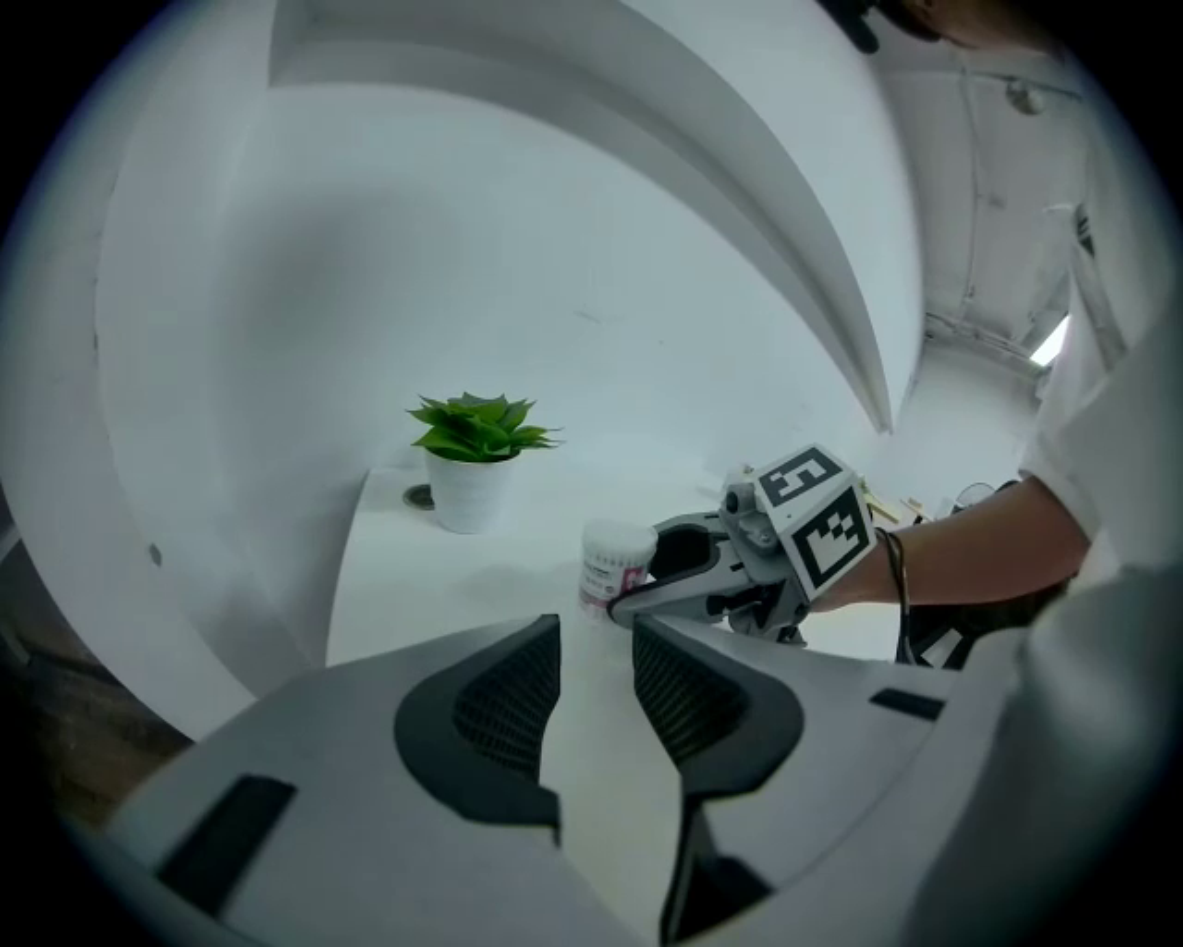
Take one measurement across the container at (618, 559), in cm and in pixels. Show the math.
Real size ≈ 4.4 cm
Edges: (582, 567), (645, 572)
Apparent size = √((645 - 582)² + (572 - 567)²) = 63 px
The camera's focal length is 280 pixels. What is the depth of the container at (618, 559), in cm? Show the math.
Depth = focal length · real size / apparent size = 280 · 4.4 / 63 = 19.6 cm
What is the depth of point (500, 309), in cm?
36.4
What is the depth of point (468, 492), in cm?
27.3
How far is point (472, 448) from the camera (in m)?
0.250
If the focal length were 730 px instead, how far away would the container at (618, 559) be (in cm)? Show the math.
Depth = focal length · real size / apparent size = 730 · 4.4 / 63 = 51.0 cm
